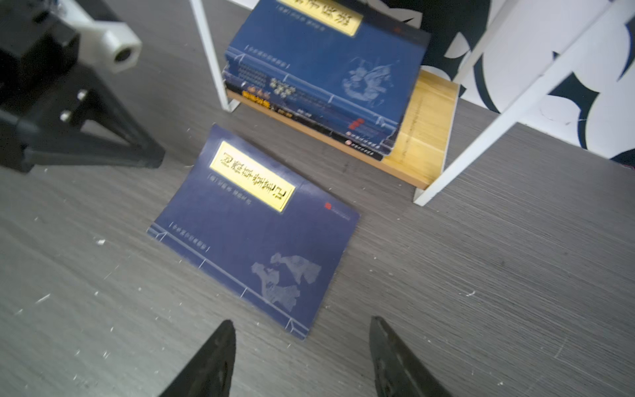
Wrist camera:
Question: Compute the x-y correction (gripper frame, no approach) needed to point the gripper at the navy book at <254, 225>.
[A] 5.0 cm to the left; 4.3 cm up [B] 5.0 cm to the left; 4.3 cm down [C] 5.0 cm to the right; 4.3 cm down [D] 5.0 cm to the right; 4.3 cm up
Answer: B

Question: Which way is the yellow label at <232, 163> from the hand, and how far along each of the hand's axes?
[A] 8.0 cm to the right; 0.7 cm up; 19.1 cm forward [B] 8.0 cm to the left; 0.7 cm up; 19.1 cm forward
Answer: B

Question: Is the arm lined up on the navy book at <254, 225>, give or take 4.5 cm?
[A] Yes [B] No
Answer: B

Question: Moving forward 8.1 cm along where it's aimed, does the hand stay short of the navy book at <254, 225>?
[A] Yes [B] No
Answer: A

